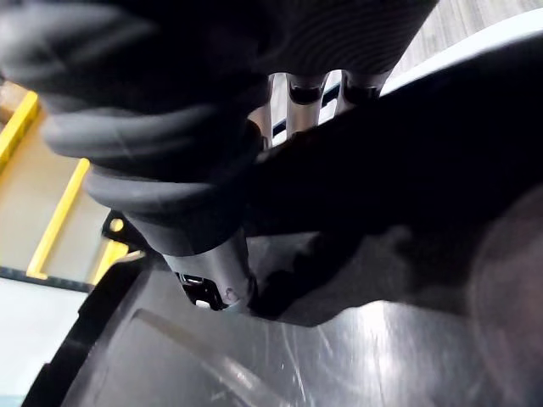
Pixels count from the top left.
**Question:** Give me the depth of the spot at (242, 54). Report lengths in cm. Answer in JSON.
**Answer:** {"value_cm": 5.3}

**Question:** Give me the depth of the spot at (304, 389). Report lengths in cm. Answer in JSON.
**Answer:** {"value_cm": 10.2}

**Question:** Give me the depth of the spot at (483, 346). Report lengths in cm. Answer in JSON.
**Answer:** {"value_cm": 7.8}

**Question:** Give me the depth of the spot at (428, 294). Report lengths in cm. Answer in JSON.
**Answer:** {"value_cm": 8.8}

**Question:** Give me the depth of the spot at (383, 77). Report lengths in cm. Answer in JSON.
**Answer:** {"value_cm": 10.0}

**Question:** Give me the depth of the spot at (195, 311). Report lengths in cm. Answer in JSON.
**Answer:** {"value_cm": 14.7}

